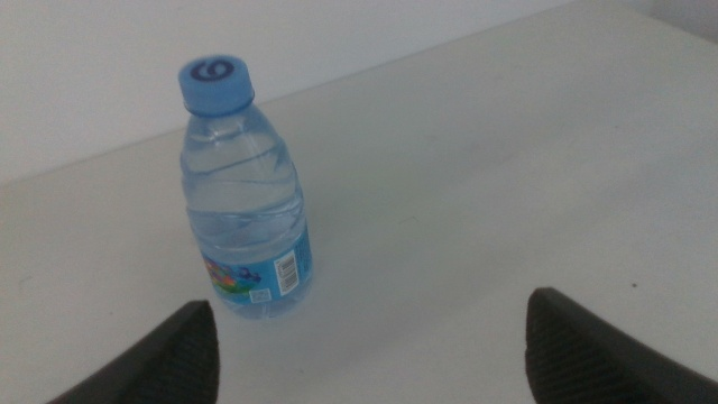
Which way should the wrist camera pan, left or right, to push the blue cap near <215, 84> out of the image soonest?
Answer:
Right.
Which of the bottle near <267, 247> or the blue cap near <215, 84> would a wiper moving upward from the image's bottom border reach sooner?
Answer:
The bottle.
